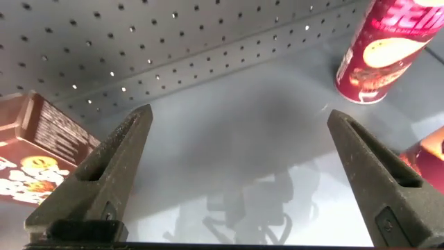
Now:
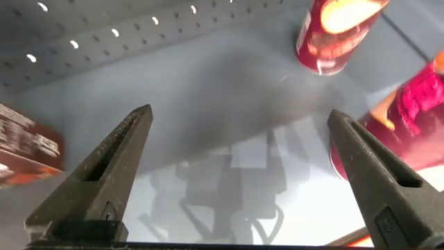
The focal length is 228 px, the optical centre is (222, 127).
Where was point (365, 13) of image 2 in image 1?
[408, 50]
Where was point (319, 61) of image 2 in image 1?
[361, 91]
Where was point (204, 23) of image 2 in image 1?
[248, 58]
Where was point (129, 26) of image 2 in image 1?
[185, 64]
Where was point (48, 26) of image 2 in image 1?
[122, 68]
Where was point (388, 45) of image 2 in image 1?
[432, 73]
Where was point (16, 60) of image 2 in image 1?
[93, 96]
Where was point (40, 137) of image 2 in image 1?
hidden
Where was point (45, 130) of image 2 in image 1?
hidden
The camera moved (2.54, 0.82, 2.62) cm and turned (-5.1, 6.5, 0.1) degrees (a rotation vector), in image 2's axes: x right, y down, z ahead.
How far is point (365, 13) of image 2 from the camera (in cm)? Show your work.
In image 1: (408, 50)
Lens distortion: small
Without the rotation = (408, 50) rotated by (5.1, -6.5, -0.1) degrees = (373, 34)
Shift in y = 34 − 13 = 21 px
Pixels from centre = 34 − 127 = -93 px
Depth = (focal length × move down − pixels from centre × move ahead) / shift = (228 × 0.82 − (-93) × 2.62) / 21 = (186.96 − (-243.66)) / 21 = 430.62 / 21 = 20.5 cm
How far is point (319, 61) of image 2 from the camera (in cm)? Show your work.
In image 1: (361, 91)
Lens distortion: small
Without the rotation = (361, 91) rotated by (5.1, -6.5, -0.1) degrees = (330, 72)
Shift in x = 330 − 319 = 11 px
Pixels from centre = 330 − 222 = 108 px
Depth = (focal length × move right − pixels from centre × move ahead) / shift = (228 × 2.54 − 108 × 2.62) / 11 = (579.12 − 282.96) / 11 = 296.16 / 11 = 26.9 cm
